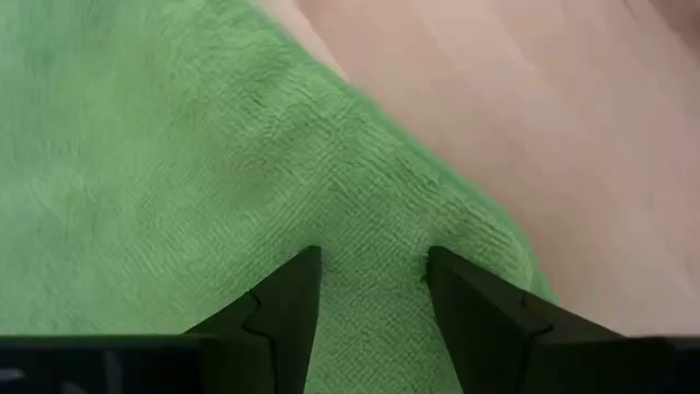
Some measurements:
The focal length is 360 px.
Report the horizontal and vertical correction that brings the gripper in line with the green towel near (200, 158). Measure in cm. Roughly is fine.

Slide 6 cm left and 3 cm up.

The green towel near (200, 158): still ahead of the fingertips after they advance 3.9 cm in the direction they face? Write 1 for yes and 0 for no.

0

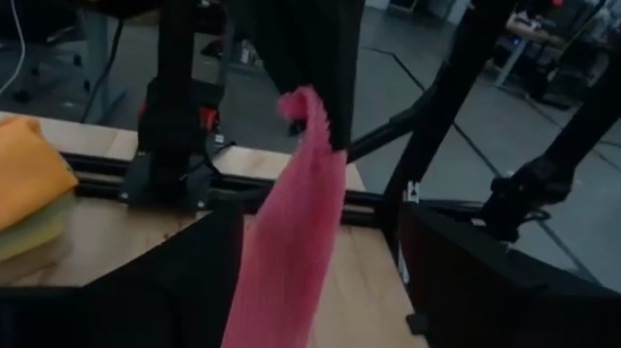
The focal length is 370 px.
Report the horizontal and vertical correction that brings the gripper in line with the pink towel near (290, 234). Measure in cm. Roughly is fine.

Slide 1 cm left and 1 cm down.

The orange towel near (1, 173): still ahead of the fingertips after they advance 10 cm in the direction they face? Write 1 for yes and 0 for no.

1

